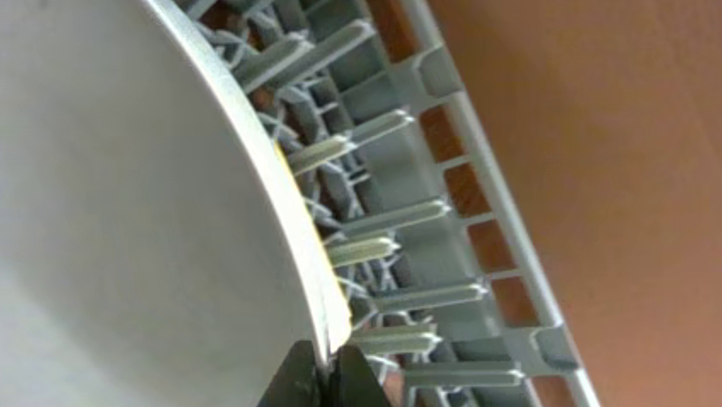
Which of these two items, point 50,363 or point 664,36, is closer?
point 50,363

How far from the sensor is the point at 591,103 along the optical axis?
388 mm

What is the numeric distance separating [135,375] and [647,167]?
0.368m

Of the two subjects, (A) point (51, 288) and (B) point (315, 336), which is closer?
(B) point (315, 336)

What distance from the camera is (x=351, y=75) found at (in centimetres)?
36.0

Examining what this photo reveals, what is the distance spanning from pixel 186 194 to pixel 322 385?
0.047 metres

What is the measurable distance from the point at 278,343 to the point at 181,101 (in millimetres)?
50

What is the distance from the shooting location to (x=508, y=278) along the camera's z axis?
360 mm

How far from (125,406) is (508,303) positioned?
0.278 metres

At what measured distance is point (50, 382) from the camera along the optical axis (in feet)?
0.451

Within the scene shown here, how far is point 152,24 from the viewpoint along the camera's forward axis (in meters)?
0.087

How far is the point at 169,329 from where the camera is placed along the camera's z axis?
12.3cm

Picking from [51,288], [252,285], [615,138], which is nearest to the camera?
[252,285]

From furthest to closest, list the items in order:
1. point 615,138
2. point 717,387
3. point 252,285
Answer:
1. point 717,387
2. point 615,138
3. point 252,285

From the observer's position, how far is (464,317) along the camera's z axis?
1.235ft

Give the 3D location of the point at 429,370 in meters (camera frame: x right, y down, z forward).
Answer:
(0.043, 0.106, 0.365)

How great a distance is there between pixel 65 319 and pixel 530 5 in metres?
0.352

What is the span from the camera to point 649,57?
0.365 metres

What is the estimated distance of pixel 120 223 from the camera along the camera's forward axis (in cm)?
11.7

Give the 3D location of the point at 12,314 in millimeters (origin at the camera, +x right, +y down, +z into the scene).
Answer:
(-88, 28, 135)

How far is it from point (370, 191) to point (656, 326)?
0.249 metres

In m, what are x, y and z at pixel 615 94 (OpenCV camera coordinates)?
(0.172, -0.074, 0.381)

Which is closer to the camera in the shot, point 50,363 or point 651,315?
point 50,363
